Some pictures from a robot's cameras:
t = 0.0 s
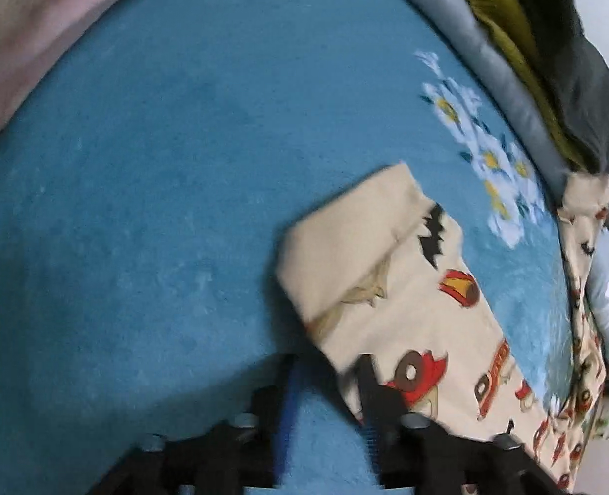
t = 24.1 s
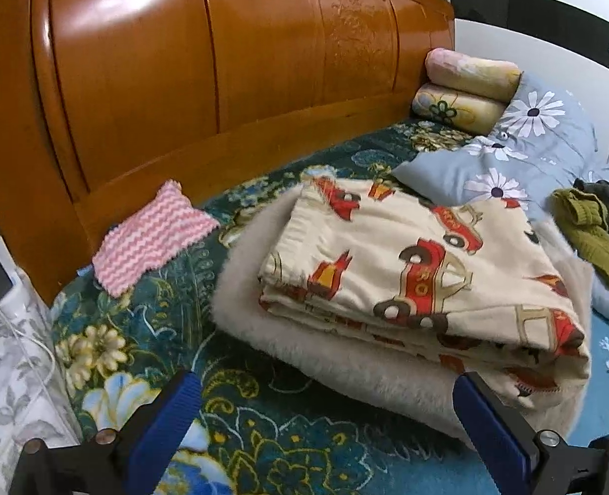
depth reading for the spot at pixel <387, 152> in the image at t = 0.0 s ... 6.9 inches
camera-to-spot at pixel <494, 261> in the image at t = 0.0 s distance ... 8.9 inches
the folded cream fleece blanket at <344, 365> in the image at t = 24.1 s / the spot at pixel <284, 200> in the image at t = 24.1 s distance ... 6.5 inches
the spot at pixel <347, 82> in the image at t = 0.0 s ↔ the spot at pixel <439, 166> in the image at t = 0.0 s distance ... 3.5 inches
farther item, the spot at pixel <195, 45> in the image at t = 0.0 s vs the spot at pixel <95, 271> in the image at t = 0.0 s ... The spot at pixel <195, 45> in the image at t = 0.0 s
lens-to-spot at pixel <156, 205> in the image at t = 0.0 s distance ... 4.3 inches
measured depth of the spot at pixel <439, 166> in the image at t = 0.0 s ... 7.8 inches
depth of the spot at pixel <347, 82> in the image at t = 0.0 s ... 6.5 inches
